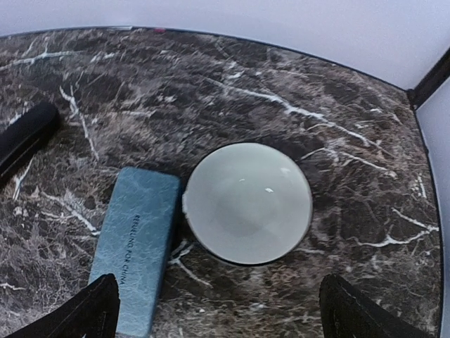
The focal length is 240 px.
> please estimate depth for the blue-grey case at (133, 246)
No need to be exact.
approx. 20 centimetres
> distance left right from fingers to the blue-grey case at (133, 246)? No need to be exact.
left by 8 centimetres
